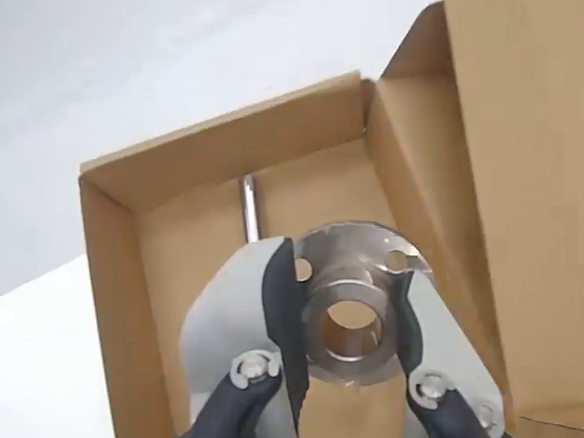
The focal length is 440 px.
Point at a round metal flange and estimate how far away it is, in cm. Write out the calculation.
Location: (352, 259)
Opposite edges: (358, 221), (376, 382)
Apparent span = sqrt((376 - 358)^2 + (382 - 221)^2) = 162 px
Physical span ≈ 4.7 cm
Depth = focal length * physical span / apparent span = 440 * 4.7 / 162 = 12.8 cm
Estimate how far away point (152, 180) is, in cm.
32.2
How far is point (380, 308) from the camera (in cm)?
12.1
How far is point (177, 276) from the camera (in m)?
0.340
